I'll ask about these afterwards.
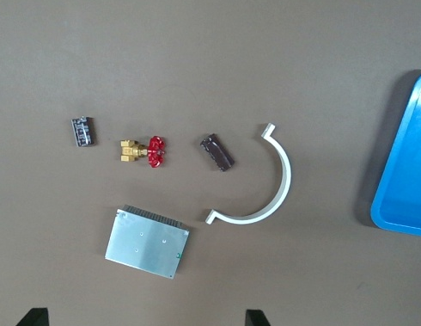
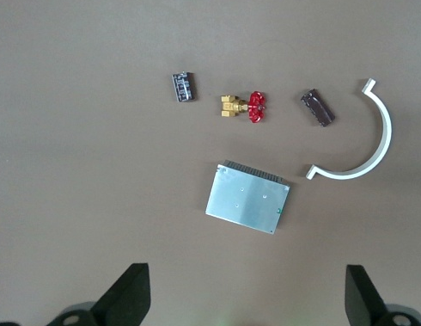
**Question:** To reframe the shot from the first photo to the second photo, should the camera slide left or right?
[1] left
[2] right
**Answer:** 1

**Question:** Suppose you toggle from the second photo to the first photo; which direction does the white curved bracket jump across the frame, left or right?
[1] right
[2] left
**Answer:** 2

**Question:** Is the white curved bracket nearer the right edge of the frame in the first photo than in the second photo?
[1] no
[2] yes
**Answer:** 1

